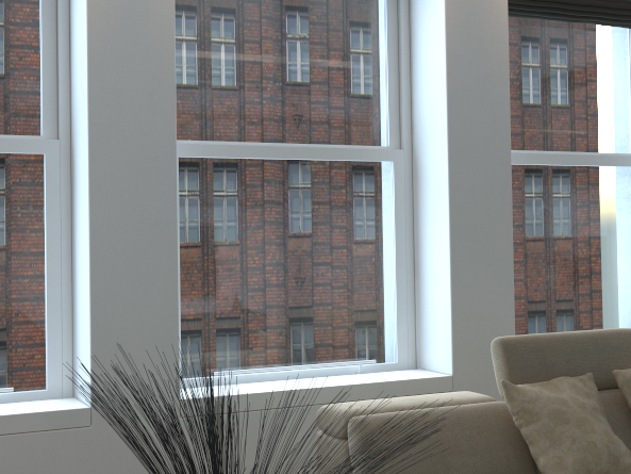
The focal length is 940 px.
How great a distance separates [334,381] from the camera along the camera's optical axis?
4.63 m

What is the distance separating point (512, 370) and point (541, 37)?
93.1 inches

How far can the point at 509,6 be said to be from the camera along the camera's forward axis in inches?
209

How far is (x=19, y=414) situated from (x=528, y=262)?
298cm

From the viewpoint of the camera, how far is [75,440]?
155 inches

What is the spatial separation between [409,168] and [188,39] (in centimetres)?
137

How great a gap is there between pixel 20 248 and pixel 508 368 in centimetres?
219

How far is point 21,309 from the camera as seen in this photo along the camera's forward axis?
4.17 metres

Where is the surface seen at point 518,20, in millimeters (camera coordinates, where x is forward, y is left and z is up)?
(5501, -1172, 1250)

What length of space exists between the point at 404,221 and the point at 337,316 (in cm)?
64

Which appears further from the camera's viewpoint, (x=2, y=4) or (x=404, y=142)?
(x=404, y=142)

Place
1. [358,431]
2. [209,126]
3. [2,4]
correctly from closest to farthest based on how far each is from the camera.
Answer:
[358,431], [2,4], [209,126]

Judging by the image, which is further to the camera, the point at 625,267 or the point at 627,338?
the point at 625,267

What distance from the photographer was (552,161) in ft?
18.2

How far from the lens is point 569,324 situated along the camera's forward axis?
220 inches

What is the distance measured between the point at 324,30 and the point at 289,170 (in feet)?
2.55

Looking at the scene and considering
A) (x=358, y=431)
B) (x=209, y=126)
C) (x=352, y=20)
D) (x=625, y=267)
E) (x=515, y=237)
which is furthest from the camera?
(x=625, y=267)

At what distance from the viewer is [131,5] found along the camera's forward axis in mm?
4066

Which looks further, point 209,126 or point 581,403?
point 209,126

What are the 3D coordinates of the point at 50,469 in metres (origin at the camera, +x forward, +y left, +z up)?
(3.89, 1.10, -0.96)

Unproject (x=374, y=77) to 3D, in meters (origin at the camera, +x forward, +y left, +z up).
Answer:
(5.06, -0.31, 0.85)

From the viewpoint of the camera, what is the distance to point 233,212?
4.64m

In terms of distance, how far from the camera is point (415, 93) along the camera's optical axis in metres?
5.07
